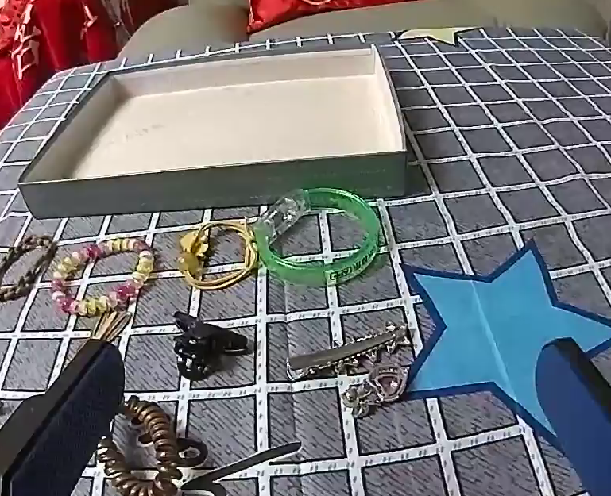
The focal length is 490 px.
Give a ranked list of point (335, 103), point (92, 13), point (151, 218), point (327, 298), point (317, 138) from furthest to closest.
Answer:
point (92, 13) → point (335, 103) → point (317, 138) → point (151, 218) → point (327, 298)

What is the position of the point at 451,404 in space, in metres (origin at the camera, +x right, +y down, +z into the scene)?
(0.066, 0.073, 0.211)

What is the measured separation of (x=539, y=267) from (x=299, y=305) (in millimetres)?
141

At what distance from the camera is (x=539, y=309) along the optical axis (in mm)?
242

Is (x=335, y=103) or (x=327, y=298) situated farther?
(x=335, y=103)

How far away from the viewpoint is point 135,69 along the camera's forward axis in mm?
479

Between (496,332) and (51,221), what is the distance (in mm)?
322

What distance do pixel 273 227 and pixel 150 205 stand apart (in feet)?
0.324

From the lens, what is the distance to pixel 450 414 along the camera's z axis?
20.7 cm

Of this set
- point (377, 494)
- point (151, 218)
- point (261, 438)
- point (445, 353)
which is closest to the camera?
point (377, 494)

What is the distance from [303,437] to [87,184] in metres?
0.229

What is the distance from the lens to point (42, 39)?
2.887 feet

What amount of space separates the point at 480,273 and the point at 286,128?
0.696ft

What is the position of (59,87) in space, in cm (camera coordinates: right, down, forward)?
(-32.1, -20.1, 55.3)

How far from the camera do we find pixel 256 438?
209 millimetres

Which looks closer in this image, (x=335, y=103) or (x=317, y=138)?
(x=317, y=138)

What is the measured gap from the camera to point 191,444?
210mm

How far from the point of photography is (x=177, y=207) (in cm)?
33.5

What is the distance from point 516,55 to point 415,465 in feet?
1.562

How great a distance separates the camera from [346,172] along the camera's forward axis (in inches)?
12.21

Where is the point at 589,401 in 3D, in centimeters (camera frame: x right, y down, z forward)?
(5.2, 3.0, 7.7)

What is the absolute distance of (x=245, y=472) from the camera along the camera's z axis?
0.197 m

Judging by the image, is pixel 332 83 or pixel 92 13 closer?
pixel 332 83
